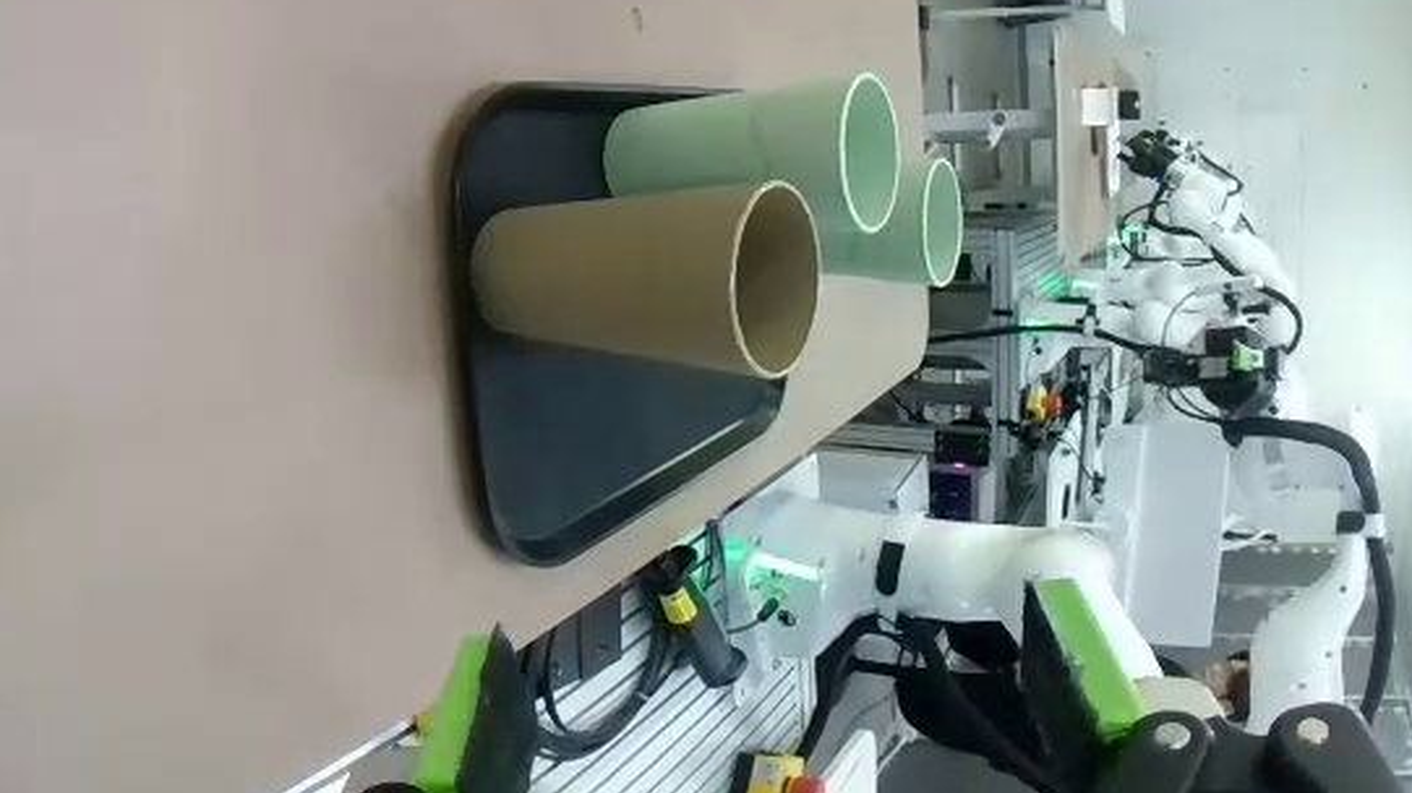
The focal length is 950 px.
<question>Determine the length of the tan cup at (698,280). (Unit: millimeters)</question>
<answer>168mm</answer>
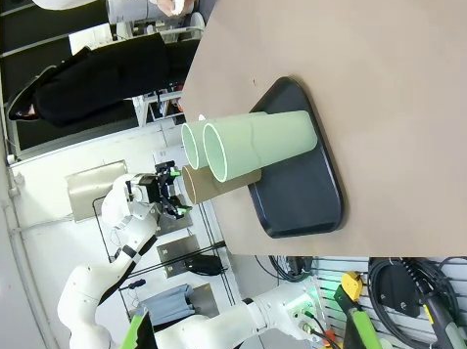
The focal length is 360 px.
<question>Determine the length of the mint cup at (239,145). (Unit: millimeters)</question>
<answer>169mm</answer>
